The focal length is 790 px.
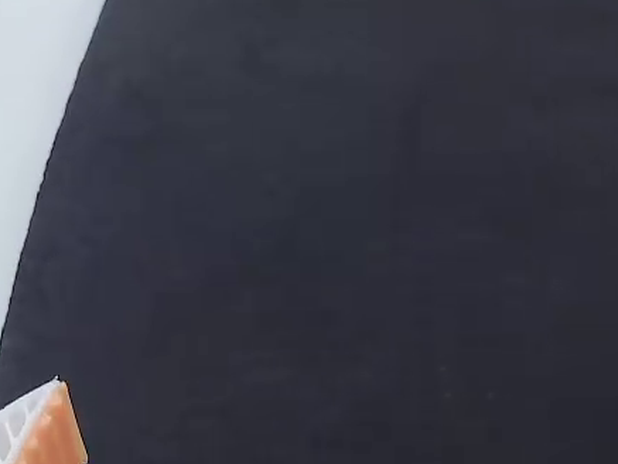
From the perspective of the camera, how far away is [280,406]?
443mm

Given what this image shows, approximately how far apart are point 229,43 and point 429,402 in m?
0.416

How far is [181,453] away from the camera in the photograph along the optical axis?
42.2 centimetres

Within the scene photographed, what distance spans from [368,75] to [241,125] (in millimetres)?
127

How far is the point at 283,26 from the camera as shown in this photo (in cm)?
73.6

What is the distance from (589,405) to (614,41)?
443mm

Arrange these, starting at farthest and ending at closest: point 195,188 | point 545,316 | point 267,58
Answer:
point 267,58
point 195,188
point 545,316

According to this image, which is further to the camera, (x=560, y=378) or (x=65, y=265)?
(x=65, y=265)

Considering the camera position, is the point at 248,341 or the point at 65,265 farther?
the point at 65,265

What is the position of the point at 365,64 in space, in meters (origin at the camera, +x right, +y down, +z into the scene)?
(0.049, -0.151, 0.686)

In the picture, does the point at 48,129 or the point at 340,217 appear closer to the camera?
the point at 340,217

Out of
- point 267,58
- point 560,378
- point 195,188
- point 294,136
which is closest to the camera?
point 560,378

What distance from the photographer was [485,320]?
0.484m

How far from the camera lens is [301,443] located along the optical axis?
1.397 feet

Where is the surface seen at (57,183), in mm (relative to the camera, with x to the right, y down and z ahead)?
(-200, -40, 584)

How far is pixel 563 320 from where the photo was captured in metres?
0.482

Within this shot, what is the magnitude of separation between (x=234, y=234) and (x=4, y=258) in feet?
0.573

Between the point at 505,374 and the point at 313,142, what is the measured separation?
0.248 meters

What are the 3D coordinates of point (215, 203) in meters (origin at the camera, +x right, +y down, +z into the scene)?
(-0.068, -0.021, 0.561)

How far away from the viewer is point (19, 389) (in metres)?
0.451

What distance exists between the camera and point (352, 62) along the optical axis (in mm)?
688

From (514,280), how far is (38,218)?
34.8 cm

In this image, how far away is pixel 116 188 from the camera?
575mm
